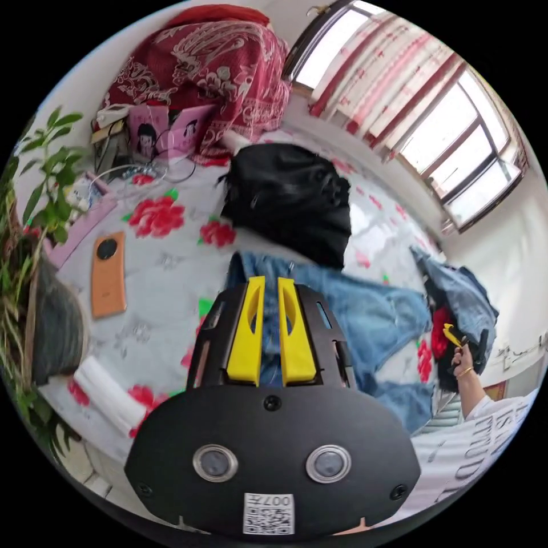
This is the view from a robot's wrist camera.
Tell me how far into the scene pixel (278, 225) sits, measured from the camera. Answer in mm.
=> Approximately 354 millimeters.
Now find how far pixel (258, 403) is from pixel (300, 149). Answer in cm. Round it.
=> Approximately 53 centimeters.
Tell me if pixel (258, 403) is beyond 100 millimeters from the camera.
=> No.
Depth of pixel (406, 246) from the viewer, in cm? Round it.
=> Approximately 85 centimeters.
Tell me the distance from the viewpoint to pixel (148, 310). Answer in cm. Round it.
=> Approximately 23 centimeters.
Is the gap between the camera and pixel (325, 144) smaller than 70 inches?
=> Yes.
